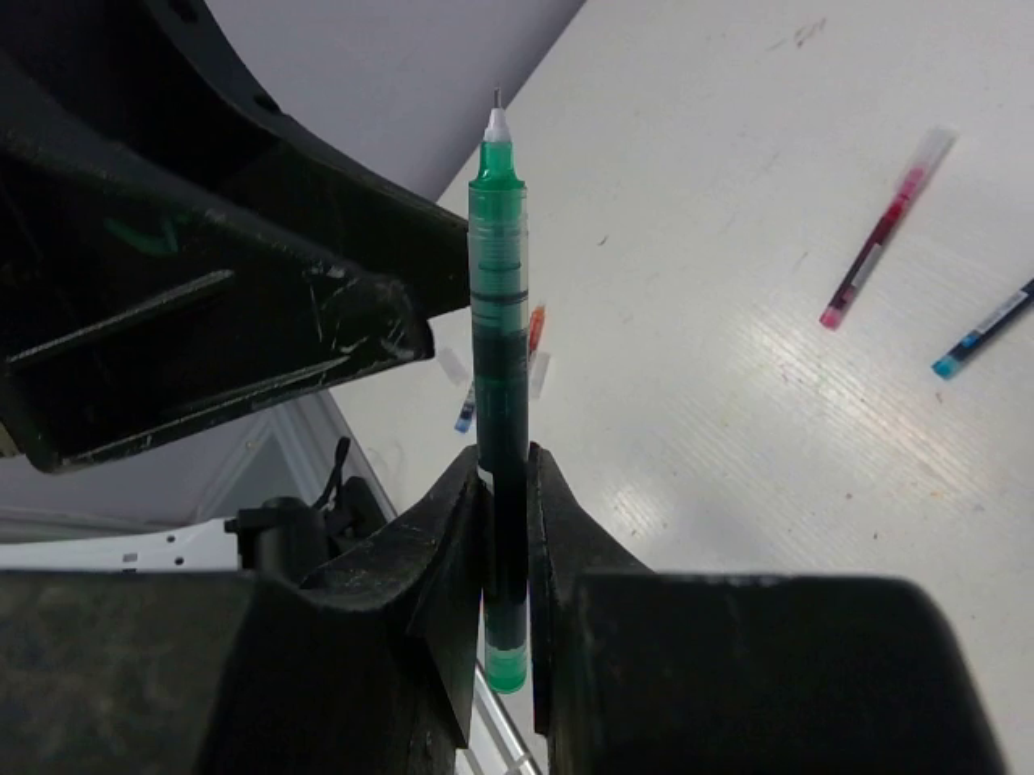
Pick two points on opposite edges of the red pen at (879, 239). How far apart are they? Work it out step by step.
Actual size ≈ 14.6 cm
Edges: (826, 328), (944, 130)
Size in the image = √((944 − 826)² + (328 − 130)²) = 230 px
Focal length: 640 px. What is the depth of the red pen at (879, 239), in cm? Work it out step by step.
Depth = focal length × actual size ÷ size in the image = 640 × 14.6 ÷ 230 = 40.6 cm
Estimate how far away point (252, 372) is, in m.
0.119
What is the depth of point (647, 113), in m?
0.546
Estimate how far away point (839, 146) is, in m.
0.437
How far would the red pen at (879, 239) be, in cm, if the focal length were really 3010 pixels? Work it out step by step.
Depth = focal length × actual size ÷ size in the image = 3010 × 14.6 ÷ 230 = 191.1 cm
